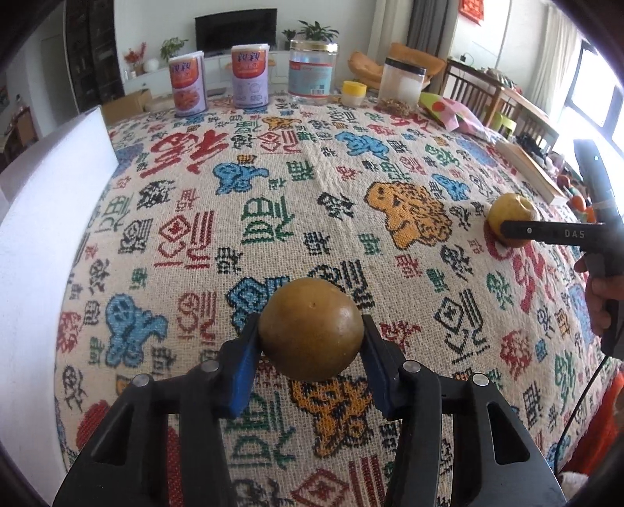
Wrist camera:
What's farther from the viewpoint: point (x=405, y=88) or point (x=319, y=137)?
Point (x=405, y=88).
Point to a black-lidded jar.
(x=402, y=84)
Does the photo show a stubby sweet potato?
No.
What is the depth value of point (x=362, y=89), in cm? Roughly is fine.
36cm.
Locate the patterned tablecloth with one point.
(x=272, y=195)
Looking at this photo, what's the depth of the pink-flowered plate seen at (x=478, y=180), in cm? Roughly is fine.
Not found.
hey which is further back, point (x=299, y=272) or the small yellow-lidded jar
The small yellow-lidded jar.
